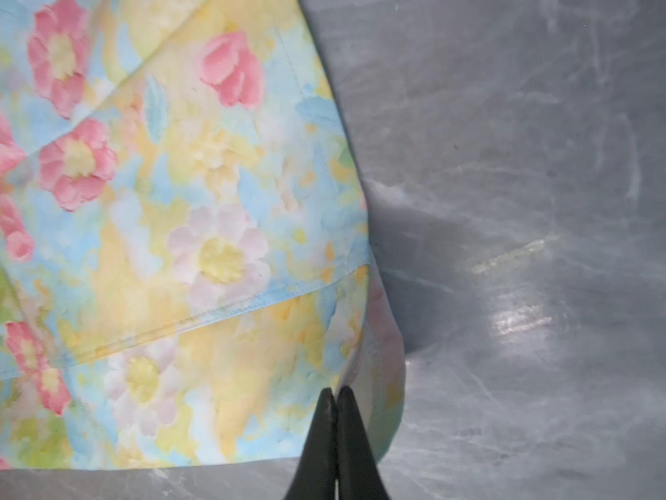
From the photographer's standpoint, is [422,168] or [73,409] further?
[73,409]

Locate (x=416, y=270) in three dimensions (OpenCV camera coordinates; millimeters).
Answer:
(35, 8, 118)

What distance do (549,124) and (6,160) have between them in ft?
0.878

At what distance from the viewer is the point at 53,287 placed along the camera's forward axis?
162mm

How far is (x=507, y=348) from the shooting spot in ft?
0.370

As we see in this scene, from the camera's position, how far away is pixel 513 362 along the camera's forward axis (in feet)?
0.371

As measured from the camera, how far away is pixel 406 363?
126 millimetres

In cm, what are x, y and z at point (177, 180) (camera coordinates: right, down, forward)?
(-7.3, -3.0, 13.1)

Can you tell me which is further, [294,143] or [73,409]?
[73,409]

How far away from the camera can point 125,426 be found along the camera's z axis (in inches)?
6.26

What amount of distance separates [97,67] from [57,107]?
0.034 metres

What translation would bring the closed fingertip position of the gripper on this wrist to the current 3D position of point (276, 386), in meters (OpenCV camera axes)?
(-0.027, 0.012, 0.038)

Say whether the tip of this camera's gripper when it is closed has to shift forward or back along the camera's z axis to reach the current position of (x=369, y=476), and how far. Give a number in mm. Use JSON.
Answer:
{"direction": "back", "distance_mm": 34}

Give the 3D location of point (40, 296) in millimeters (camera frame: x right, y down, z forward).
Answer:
(-171, 25, 167)

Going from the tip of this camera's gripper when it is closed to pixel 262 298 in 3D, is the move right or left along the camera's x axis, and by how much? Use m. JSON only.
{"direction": "left", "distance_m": 0.033}

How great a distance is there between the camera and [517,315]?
0.110m

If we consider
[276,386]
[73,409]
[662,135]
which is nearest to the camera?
[662,135]

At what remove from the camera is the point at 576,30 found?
90mm

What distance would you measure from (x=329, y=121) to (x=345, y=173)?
0.021m

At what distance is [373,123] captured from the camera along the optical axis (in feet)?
0.371

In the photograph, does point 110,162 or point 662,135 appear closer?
point 662,135

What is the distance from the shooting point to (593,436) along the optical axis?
0.109 meters

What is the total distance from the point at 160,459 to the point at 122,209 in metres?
0.126

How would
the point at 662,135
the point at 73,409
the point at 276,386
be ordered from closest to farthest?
the point at 662,135
the point at 276,386
the point at 73,409

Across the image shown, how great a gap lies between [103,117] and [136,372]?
0.406ft

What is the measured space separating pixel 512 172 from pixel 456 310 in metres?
0.054

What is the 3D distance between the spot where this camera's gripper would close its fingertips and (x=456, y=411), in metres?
0.063
